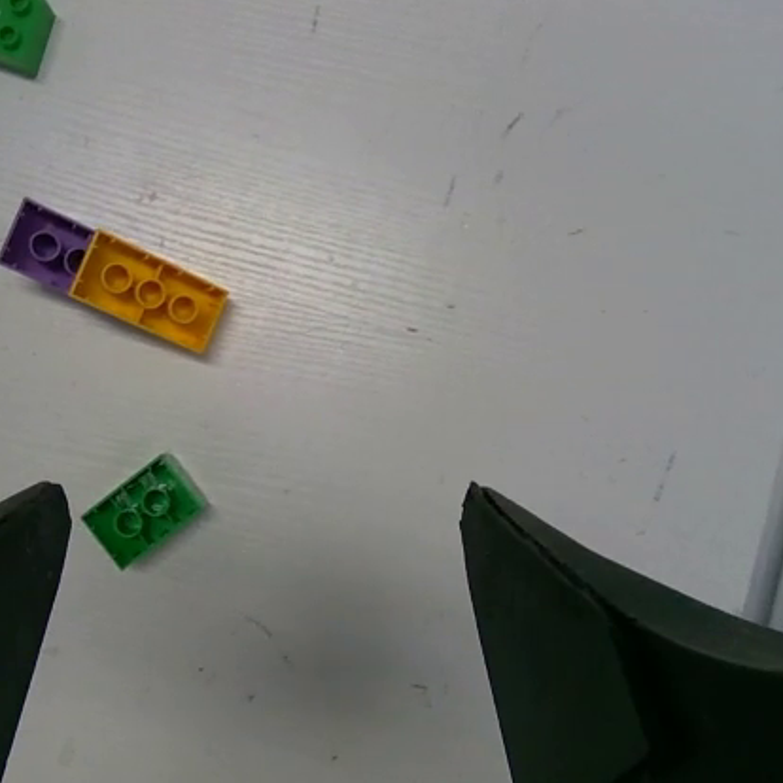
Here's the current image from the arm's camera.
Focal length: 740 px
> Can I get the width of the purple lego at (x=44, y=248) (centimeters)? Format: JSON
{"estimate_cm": 3.2}
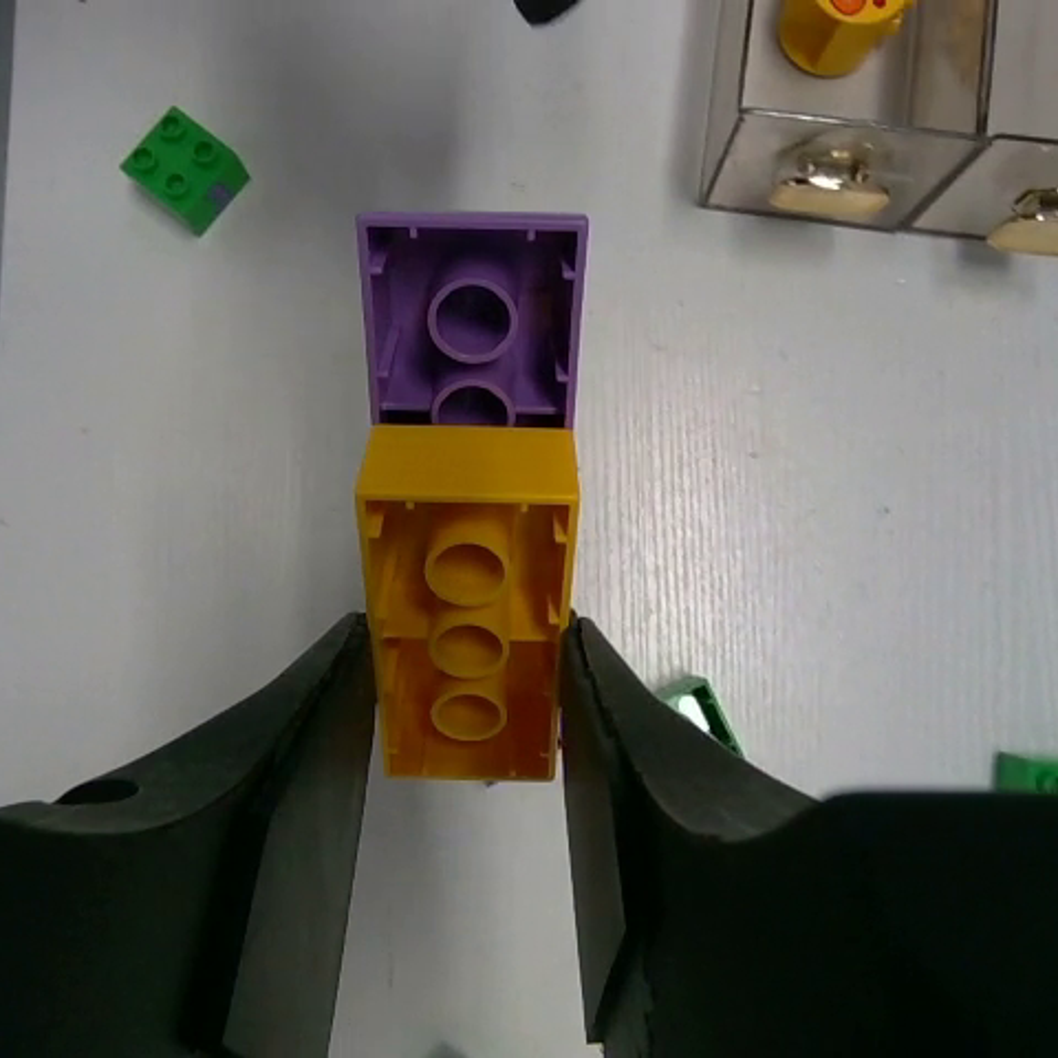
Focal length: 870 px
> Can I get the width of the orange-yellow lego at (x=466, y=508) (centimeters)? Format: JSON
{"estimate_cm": 3.1}
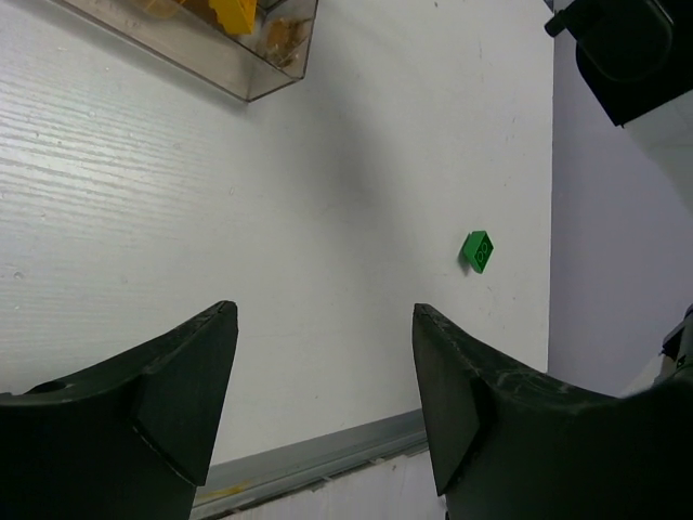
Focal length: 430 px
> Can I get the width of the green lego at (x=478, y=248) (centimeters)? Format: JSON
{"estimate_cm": 3.7}
